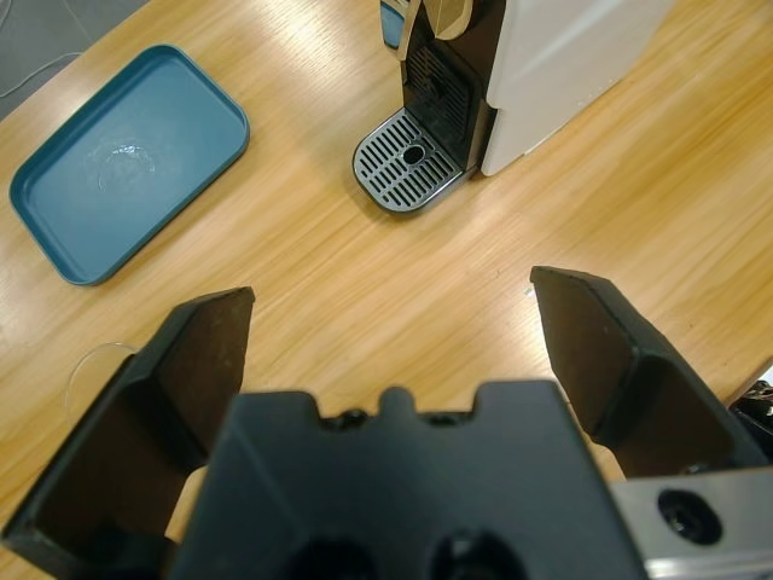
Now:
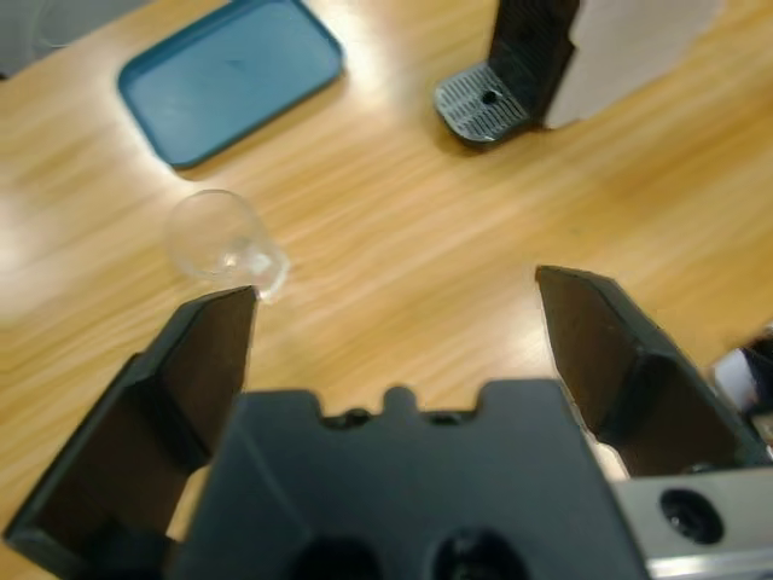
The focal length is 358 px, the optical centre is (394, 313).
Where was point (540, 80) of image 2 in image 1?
[462, 136]
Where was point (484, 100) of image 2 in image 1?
[408, 160]
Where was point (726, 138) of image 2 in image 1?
[700, 147]
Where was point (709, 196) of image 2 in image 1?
[684, 225]
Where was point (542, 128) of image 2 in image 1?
[481, 176]
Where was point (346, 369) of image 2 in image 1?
hidden
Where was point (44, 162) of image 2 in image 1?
out of view
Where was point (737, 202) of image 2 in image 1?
[718, 227]
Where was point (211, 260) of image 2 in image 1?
hidden
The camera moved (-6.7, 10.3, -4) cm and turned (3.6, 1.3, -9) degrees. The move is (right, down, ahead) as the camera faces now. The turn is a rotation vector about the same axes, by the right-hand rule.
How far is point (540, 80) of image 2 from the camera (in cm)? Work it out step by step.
Same point in image 1: (462, 136)
Lens distortion: small
Corrected for the turn = (462, 136) rotated by (-3.6, -1.3, 9) degrees = (476, 175)
Shift in y = 175 − 80 = 95 px
Pixels from centre = 175 − 313 = -138 px
Depth = (focal length × move down − pixels from centre × move ahead) / shift = (358 × 10.3 − (-138) × (-4)) / 95 = (3687.4 − 552) / 95 = 3135.4 / 95 = 33.0 cm
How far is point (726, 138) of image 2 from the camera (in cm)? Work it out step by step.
Same point in image 1: (700, 147)
Lens distortion: too large to triangulate
Depth by eye ≈ 37.7 cm
